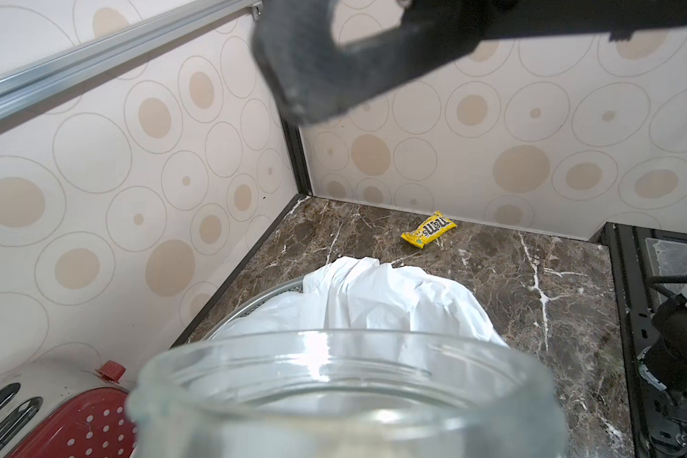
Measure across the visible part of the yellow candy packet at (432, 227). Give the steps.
Physical size: about 10.4 cm
Edge pixels: (409, 242), (447, 218)
Size in the image = sqrt((447 - 409)^2 + (242 - 218)^2) = 45 px
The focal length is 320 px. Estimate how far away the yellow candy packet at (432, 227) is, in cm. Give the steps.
Distance from the camera = focal length * physical size / size in the image = 320 * 10.4 / 45 = 74.0 cm
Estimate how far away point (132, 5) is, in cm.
46.9
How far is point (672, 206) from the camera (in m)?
0.597
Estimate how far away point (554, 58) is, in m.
0.530
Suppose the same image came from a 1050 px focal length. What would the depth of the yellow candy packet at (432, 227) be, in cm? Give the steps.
Distance from the camera = focal length * physical size / size in the image = 1050 * 10.4 / 45 = 242.7 cm
